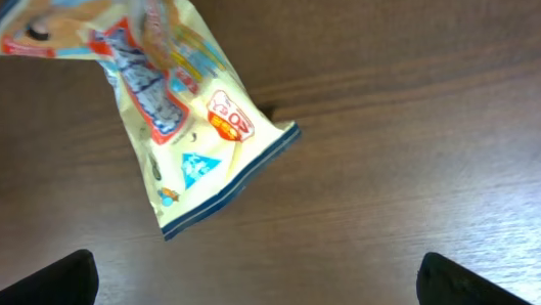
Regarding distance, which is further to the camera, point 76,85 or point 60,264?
point 76,85

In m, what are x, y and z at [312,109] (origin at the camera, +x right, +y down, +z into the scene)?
(0.031, -0.032, 0.247)

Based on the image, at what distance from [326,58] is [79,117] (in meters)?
0.211

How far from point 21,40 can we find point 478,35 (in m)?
0.286

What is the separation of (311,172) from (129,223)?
0.166 m

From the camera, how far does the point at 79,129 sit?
278mm

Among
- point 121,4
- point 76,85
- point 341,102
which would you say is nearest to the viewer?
point 121,4

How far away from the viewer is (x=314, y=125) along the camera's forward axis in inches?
9.81

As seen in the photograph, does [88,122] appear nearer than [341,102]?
No

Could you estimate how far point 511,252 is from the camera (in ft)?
0.809

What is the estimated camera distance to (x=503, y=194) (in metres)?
0.240

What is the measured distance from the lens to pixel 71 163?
28.5 cm

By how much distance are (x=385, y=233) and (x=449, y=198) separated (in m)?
0.053

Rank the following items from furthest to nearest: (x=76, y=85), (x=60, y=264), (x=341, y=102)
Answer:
(x=76, y=85), (x=341, y=102), (x=60, y=264)

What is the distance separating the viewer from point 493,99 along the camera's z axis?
22.9 cm

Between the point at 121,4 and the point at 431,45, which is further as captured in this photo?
the point at 431,45

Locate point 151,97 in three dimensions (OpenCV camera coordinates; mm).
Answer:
(-74, -34, 203)

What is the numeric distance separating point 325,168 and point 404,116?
6.7 centimetres

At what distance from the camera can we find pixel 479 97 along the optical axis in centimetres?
23.0

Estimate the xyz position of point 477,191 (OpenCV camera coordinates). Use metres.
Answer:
(0.147, 0.028, 0.242)

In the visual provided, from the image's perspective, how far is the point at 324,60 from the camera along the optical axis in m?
0.240

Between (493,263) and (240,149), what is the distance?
0.665 ft

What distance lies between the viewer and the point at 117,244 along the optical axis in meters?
0.293
